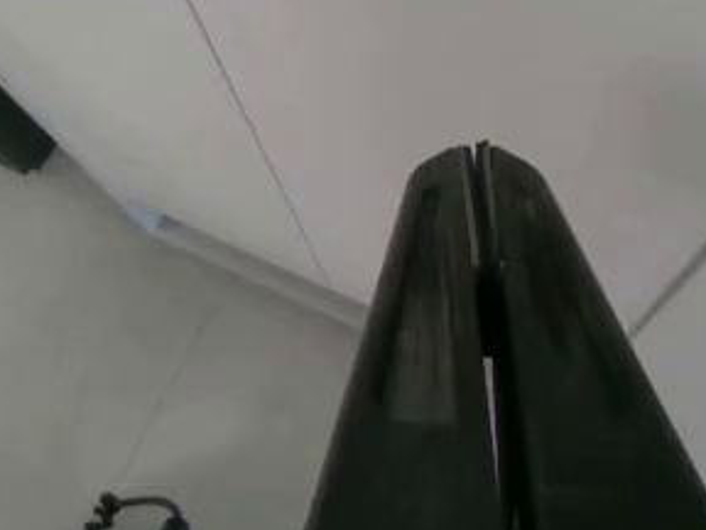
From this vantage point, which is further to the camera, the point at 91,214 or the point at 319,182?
the point at 91,214

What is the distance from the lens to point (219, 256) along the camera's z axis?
1114 mm

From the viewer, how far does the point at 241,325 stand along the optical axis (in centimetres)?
110.1

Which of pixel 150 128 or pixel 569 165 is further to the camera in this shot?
pixel 150 128

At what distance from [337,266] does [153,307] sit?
1.278 ft

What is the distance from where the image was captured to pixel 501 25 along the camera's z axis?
34.1cm

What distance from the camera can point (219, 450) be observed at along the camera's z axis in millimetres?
1057

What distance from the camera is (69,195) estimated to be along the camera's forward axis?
3.851 ft

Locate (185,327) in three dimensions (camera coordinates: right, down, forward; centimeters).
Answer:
(-22.3, 8.3, 110.8)

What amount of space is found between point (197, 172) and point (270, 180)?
0.112 meters

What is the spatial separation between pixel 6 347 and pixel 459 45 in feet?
3.061

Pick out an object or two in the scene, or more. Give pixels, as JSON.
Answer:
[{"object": "coiled black cable", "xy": [116, 528]}]

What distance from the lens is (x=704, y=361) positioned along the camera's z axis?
100.8 centimetres

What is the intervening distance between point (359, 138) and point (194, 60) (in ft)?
0.397

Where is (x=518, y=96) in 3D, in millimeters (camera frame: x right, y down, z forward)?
(82, -83, 385)

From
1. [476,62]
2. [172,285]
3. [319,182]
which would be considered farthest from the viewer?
[172,285]

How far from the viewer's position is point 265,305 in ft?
3.625

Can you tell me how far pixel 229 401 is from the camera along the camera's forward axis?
107.6cm
